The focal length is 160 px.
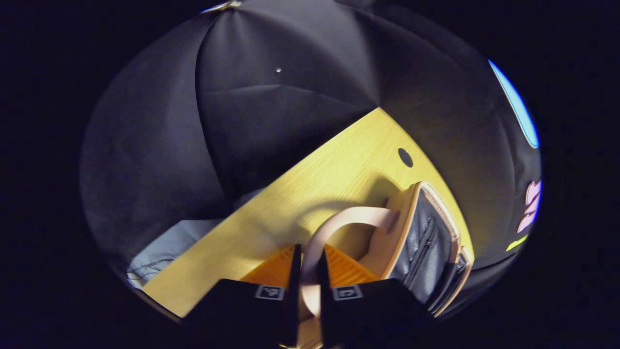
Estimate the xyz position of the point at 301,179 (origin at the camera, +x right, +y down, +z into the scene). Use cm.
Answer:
(-1.0, 0.3, 20.5)

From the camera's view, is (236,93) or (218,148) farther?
(218,148)

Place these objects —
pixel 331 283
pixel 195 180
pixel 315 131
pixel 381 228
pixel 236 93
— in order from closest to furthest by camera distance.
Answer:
pixel 331 283 → pixel 381 228 → pixel 236 93 → pixel 195 180 → pixel 315 131

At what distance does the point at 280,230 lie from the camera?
0.530 ft

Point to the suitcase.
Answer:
[426,242]

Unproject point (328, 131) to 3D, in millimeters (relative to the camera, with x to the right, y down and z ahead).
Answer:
(59, -159, 452)

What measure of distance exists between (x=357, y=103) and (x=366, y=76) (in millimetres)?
99

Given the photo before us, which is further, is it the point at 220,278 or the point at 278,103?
the point at 278,103

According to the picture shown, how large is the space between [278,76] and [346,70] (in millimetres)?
163

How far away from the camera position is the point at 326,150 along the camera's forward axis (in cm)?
24.9

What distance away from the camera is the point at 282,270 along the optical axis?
0.297ft

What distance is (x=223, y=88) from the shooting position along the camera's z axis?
0.245 metres

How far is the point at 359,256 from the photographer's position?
175 mm

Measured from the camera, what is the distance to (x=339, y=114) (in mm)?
410

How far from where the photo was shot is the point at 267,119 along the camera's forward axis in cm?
36.7

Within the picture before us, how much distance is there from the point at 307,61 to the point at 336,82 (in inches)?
4.00

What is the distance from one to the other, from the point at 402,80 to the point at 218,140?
0.491 meters

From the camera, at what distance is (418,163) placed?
34.9 cm
